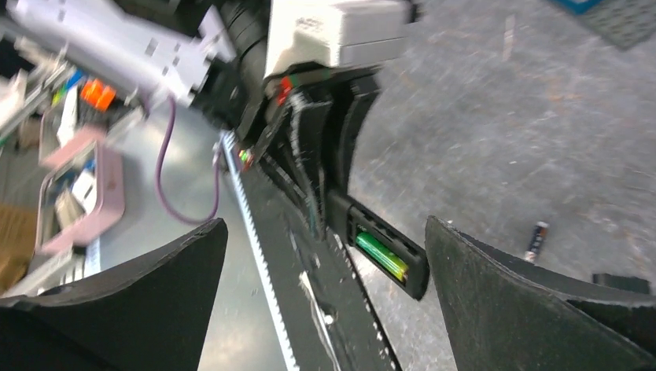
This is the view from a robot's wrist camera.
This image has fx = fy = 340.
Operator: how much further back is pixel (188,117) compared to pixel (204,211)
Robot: 11.2 cm
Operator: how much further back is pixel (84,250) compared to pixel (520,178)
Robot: 31.4 cm
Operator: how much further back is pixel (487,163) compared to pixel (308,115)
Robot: 20.3 cm
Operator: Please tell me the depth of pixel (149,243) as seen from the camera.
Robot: 61.1 cm
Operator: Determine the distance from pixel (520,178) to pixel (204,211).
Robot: 46.8 cm
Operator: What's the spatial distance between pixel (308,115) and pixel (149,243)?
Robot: 54.4 cm
